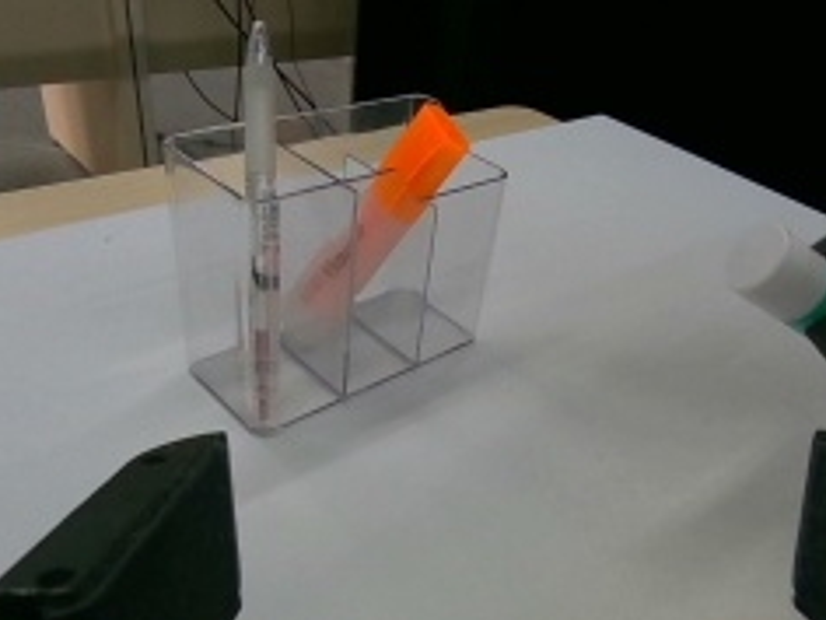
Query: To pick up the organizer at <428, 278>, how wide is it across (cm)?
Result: about 13.9 cm
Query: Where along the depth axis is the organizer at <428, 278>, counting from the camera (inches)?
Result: about 12.6 in
